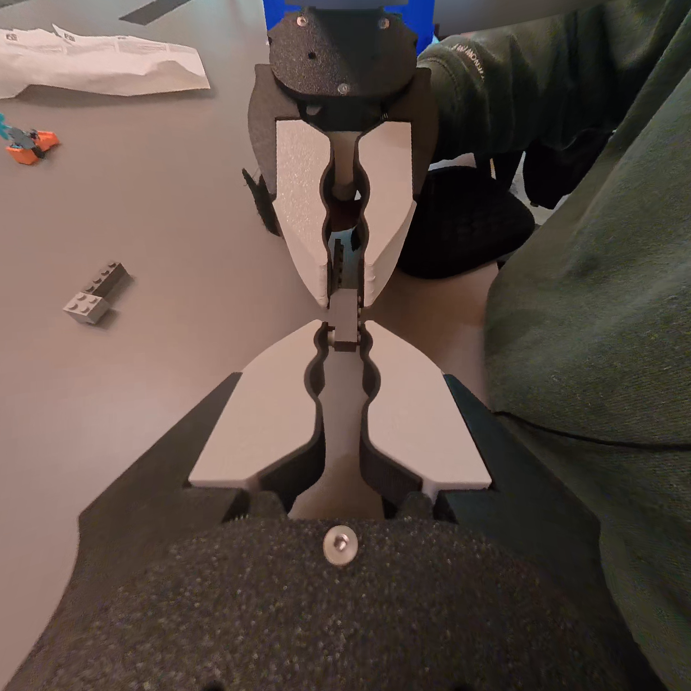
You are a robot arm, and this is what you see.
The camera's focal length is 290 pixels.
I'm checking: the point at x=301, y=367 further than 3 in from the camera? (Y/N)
Y

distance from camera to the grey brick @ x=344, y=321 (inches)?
about 5.2 in

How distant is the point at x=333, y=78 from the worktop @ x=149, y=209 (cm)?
about 21.0 cm

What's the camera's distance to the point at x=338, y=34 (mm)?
about 144 mm

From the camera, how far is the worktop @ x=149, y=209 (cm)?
about 26.2 cm

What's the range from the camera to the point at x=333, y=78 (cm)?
about 14.1 cm

